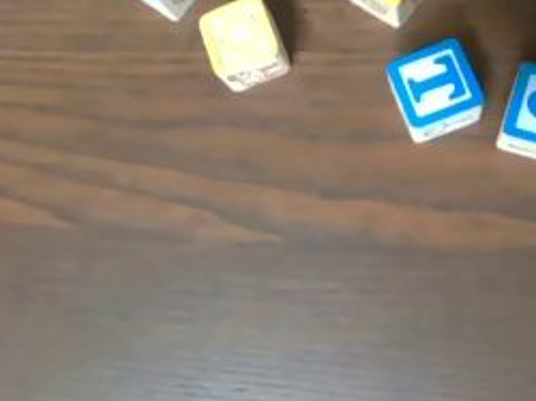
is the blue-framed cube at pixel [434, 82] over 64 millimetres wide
No.
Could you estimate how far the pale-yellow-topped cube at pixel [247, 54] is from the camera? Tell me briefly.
Looking through the camera, the pale-yellow-topped cube at pixel [247, 54] is about 302 millimetres away.
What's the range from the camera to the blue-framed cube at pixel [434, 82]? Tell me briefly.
In this image, the depth of the blue-framed cube at pixel [434, 82] is roughly 276 millimetres.
